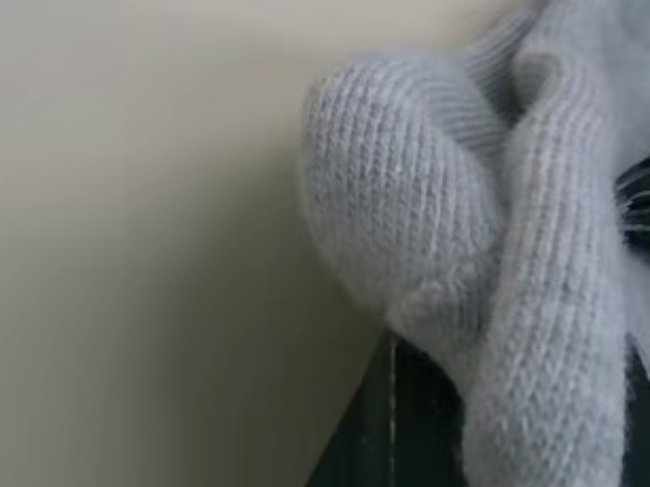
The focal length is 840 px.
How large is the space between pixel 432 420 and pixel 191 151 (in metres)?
0.054

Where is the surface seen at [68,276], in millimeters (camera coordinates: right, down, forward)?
(-27, 4, 92)

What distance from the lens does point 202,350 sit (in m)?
0.096

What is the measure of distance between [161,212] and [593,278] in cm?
5.4

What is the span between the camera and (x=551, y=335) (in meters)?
0.061

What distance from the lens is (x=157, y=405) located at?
0.091 metres

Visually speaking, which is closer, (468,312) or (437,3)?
(468,312)

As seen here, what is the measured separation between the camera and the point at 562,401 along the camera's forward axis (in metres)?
0.059

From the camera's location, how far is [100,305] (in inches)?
3.63

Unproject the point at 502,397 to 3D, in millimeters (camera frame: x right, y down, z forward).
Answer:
(13, 11, 60)

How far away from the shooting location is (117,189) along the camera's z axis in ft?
0.322

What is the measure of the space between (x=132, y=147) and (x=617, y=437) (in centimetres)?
6.6

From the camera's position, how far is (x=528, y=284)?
6.4 cm

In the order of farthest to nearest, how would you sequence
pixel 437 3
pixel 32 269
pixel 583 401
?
pixel 437 3 > pixel 32 269 > pixel 583 401

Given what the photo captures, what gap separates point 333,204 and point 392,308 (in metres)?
0.011

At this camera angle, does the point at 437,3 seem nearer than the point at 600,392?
No

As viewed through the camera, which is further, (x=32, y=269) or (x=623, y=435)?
(x=32, y=269)

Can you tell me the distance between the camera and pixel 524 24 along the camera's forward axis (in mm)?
133

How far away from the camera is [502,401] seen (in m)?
0.060

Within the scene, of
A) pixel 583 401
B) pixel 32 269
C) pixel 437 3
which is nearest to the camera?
pixel 583 401

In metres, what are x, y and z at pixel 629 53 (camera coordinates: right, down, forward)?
(0.051, -0.032, 0.136)
